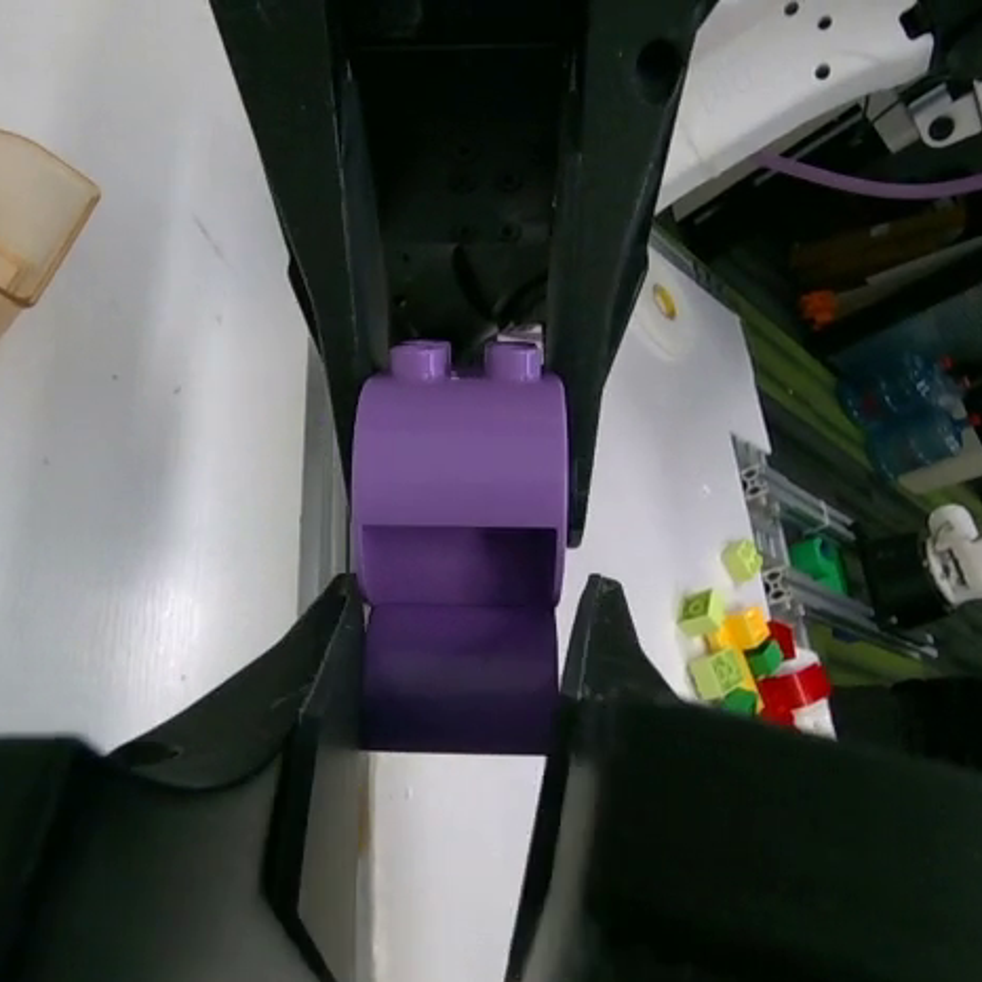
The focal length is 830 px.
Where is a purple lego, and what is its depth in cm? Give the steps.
Position in the image: (462, 454)
Opposite edges: (357, 547), (563, 547)
Apparent size = 563 − 357 = 206 px
Real size ≈ 3.3 cm
Distance = focal length × real size / apparent size = 830 × 3.3 / 206 = 13.3 cm
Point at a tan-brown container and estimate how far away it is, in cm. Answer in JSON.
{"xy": [11, 201], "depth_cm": 37.0}
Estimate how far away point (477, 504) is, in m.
0.126
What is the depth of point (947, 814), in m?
0.033
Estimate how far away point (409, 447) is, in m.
0.127
